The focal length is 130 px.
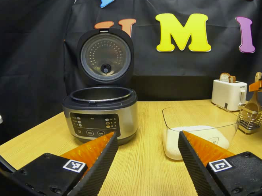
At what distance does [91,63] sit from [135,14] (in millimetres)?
534

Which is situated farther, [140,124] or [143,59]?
[143,59]

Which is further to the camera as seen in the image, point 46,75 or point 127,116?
point 46,75

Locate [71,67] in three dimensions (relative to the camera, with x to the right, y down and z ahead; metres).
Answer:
(-0.458, -0.243, 0.847)

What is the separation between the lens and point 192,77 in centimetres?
64.4

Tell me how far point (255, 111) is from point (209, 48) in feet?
1.60

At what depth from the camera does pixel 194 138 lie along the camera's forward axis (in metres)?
0.12

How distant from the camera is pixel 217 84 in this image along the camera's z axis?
54.1cm

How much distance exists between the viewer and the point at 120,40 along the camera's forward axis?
0.39 meters

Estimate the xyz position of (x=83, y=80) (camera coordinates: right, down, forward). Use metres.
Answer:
(-0.183, -0.071, 0.453)

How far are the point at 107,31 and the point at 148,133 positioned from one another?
40.8 cm

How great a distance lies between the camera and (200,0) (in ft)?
1.51

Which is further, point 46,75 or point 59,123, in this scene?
point 46,75

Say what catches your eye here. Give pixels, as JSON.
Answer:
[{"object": "clear tub", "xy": [175, 118]}]

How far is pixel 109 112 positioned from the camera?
0.868 feet

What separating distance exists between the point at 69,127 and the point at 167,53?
63.3 centimetres

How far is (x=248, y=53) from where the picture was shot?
0.46 m

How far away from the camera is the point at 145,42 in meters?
0.67
